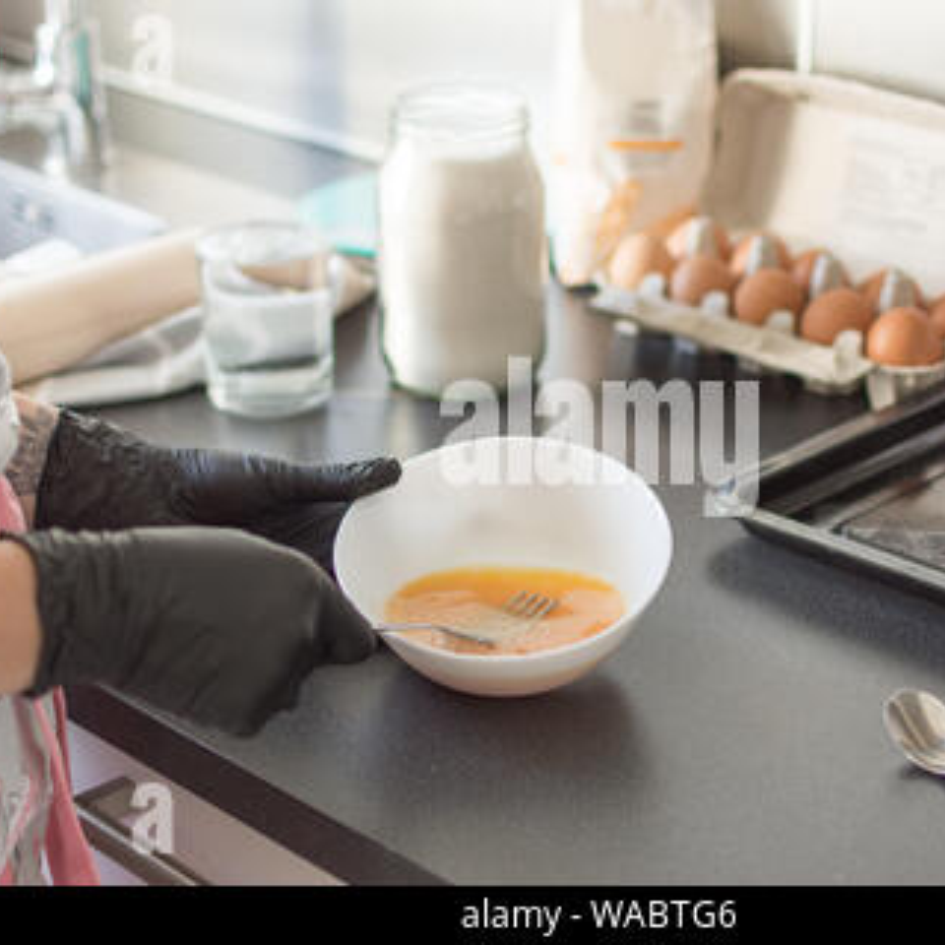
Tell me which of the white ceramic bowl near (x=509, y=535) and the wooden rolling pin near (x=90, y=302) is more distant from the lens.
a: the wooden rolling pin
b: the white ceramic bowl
a
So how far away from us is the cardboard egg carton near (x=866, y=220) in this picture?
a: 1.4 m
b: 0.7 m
a
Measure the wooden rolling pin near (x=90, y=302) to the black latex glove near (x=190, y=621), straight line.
0.4 m
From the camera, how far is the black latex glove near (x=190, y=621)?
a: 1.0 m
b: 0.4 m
a
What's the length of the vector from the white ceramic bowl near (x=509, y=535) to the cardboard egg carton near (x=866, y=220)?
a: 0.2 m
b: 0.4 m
b
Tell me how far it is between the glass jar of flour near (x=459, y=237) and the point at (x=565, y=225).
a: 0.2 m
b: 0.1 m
a
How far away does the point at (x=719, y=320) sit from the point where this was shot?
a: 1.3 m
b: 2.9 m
a
